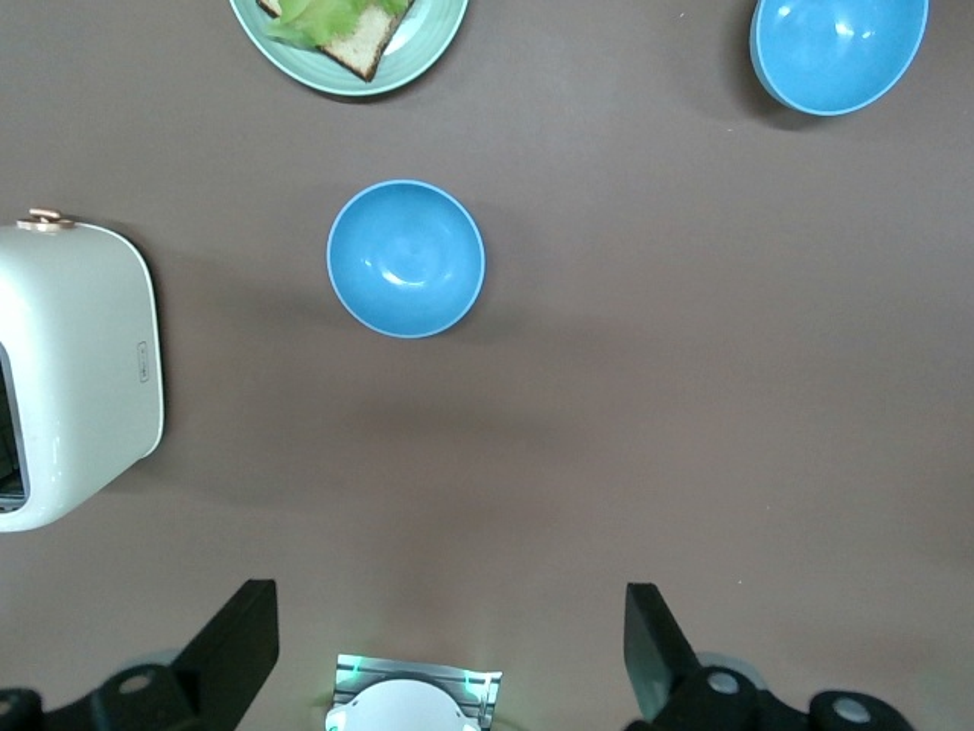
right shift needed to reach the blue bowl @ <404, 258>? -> no
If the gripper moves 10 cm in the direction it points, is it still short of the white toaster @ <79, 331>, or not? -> yes
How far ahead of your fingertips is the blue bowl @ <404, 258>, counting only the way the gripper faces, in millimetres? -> ~395 mm
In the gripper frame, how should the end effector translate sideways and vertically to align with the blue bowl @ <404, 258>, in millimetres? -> 72 mm to the left, then 134 mm up
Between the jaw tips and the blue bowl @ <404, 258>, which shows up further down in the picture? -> the jaw tips
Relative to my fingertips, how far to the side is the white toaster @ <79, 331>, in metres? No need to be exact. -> 0.31 m to the left
